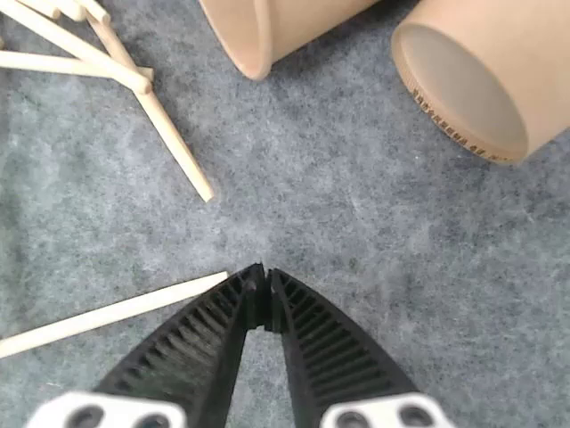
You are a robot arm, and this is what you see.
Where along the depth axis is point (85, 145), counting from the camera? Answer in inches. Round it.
Roughly 6 inches.

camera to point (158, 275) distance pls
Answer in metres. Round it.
The depth is 0.14 metres.

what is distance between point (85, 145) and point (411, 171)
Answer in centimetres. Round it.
~11 centimetres

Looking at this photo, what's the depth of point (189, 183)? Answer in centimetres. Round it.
It's about 14 centimetres away.

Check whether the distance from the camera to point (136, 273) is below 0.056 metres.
nope

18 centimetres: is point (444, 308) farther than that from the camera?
nope

